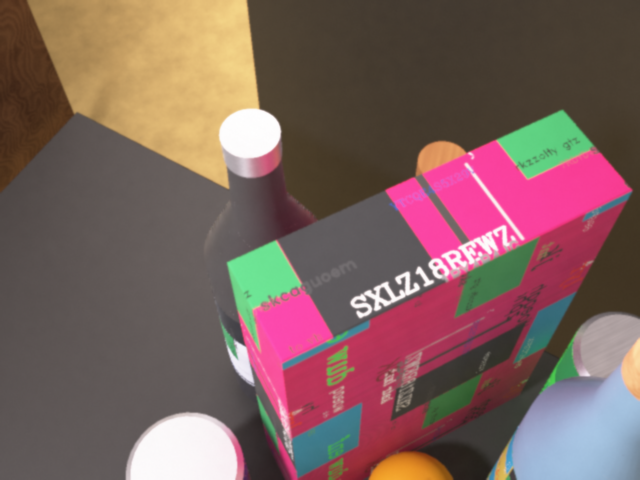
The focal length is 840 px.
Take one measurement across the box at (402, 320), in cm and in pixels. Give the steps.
Physical span ≈ 22.4 cm
Opposite edges: (255, 388), (612, 226)
Span in pixels = √((612 − 255)² + (388 − 226)²) = 392 px
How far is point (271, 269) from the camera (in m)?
0.390
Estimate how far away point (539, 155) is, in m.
0.421
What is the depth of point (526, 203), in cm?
40.6
